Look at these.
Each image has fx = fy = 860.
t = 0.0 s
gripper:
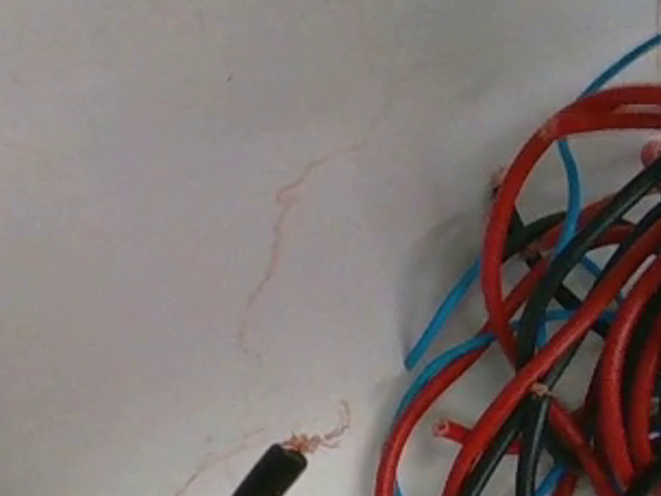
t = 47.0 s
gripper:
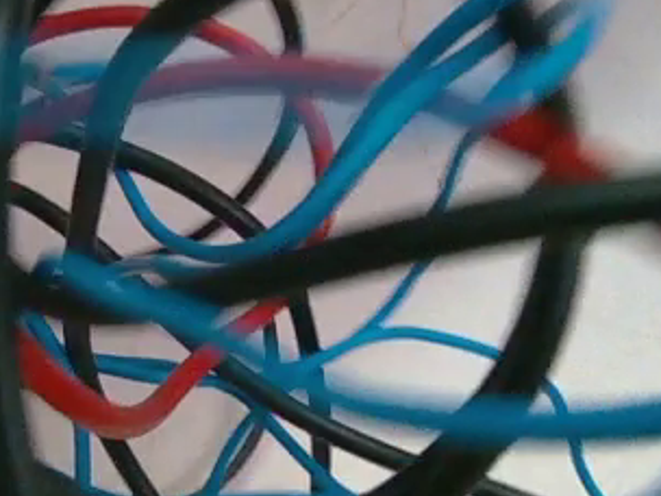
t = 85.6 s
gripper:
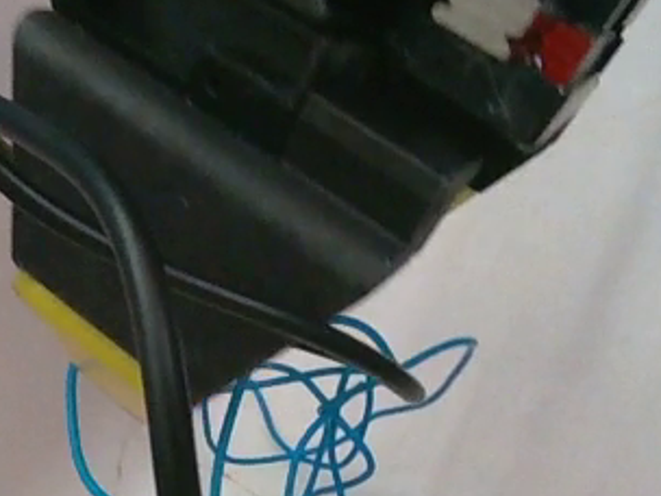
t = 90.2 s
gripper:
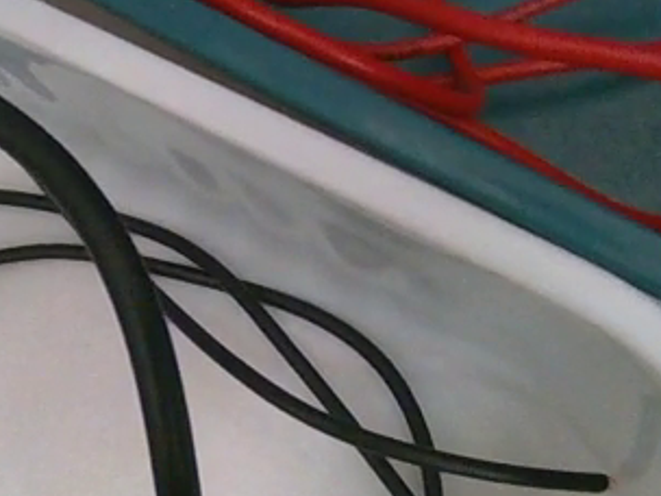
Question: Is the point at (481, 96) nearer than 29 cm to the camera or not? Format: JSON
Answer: {"answer": true}

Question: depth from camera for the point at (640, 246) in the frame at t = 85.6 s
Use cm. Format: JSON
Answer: {"answer_cm": 31.9}

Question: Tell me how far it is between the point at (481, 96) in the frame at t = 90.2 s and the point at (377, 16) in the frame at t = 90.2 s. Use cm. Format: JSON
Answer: {"answer_cm": 3.2}

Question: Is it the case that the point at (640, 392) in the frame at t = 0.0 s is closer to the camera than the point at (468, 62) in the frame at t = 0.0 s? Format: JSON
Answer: {"answer": true}

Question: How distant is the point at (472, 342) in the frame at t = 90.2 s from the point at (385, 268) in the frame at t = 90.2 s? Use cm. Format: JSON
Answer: {"answer_cm": 2.1}

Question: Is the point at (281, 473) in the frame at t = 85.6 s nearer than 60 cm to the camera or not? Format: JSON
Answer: {"answer": true}

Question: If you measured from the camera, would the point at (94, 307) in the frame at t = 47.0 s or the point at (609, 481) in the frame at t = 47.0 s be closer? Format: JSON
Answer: {"answer": "point at (94, 307) in the frame at t = 47.0 s"}

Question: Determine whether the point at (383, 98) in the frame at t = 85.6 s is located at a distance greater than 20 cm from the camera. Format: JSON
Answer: {"answer": false}

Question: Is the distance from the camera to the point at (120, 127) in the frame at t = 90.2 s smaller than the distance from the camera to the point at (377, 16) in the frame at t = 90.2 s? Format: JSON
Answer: {"answer": true}

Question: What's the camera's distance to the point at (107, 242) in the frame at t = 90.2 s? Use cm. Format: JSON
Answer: {"answer_cm": 6.5}

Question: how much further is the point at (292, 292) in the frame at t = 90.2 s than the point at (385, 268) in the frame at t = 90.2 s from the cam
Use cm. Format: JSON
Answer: {"answer_cm": 2.8}

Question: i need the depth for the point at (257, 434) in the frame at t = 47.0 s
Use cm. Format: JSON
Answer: {"answer_cm": 19.8}

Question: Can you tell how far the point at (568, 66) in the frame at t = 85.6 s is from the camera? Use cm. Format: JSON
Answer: {"answer_cm": 10.8}

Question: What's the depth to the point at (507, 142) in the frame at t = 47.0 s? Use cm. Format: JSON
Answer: {"answer_cm": 6.5}

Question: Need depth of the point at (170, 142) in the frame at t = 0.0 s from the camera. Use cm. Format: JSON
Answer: {"answer_cm": 14.7}

